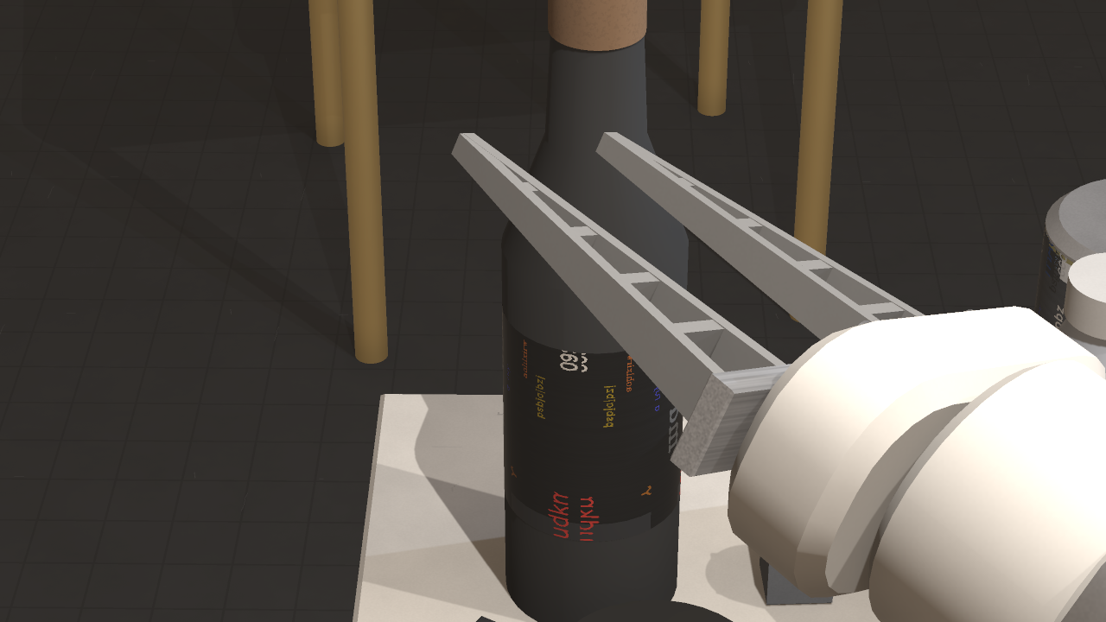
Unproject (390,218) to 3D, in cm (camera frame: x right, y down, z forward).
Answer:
(-15.0, -8.5, 235.0)

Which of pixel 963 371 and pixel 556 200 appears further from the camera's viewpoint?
pixel 556 200

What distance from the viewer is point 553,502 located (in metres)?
0.835

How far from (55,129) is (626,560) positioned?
1.745 metres

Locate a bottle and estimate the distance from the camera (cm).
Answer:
(570, 368), 80.3 cm

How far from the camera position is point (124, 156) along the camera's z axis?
244.8 centimetres

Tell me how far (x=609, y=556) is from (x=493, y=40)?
6.068 feet

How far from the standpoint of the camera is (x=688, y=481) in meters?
0.934

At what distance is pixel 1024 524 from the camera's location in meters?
0.420

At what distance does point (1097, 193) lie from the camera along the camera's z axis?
869mm

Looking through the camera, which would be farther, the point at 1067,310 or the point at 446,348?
the point at 446,348

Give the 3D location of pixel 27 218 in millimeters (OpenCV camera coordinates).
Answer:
(-487, -85, 2350)

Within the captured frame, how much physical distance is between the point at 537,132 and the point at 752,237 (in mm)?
1983

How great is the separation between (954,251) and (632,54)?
157.5cm

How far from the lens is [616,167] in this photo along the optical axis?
1.757 ft

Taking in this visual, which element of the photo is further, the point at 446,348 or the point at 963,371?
the point at 446,348

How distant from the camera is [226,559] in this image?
192.8 cm

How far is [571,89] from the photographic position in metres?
0.767
